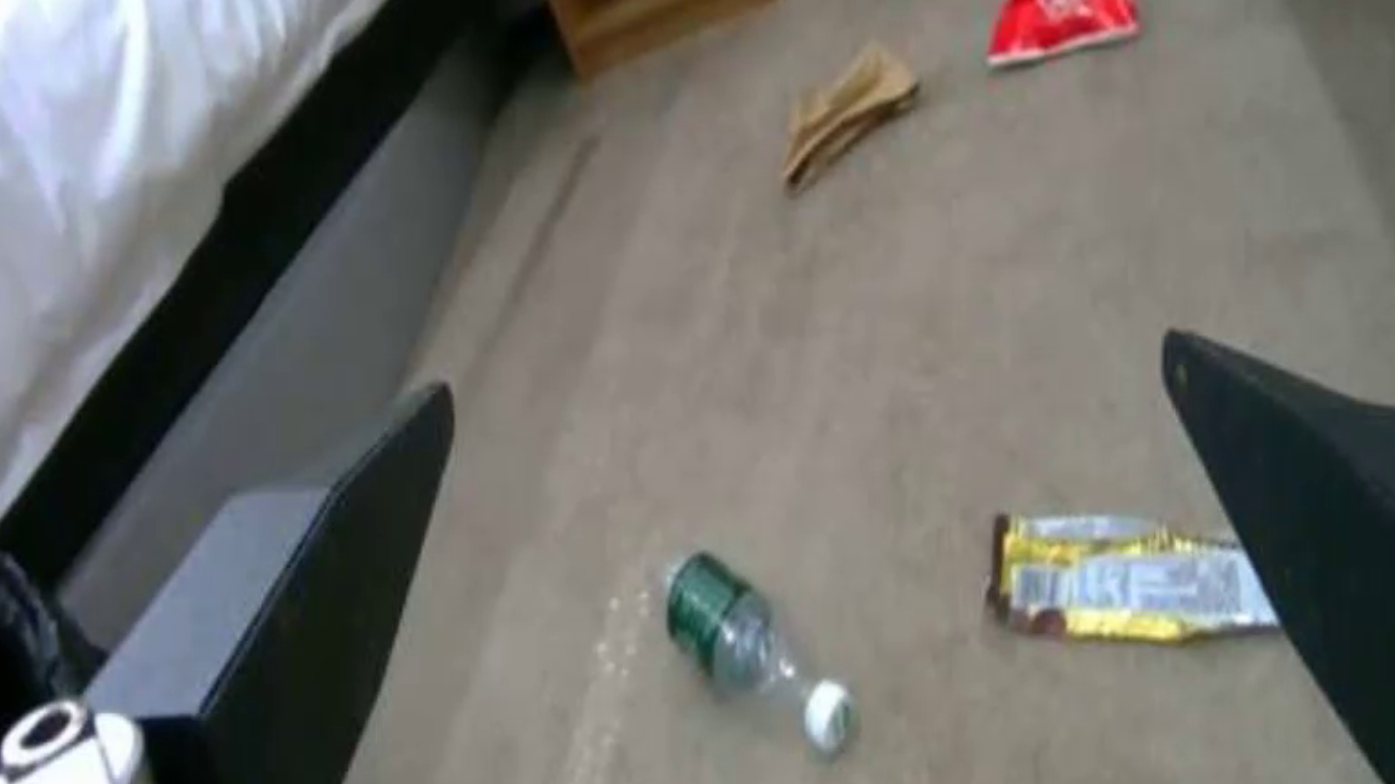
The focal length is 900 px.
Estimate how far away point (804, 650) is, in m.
0.659
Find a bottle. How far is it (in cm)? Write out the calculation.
Pixel: (746, 641)
Opposite edges: (720, 693), (782, 637)
Size in the image = √((782 − 720)² + (693 − 637)²) = 84 px
Real size ≈ 5.8 cm
Depth = focal length × real size ÷ size in the image = 900 × 5.8 ÷ 84 = 62.1 cm
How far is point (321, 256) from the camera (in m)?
1.130
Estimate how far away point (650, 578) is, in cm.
77.6
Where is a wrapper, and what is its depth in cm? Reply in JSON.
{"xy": [1132, 578], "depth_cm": 57.6}
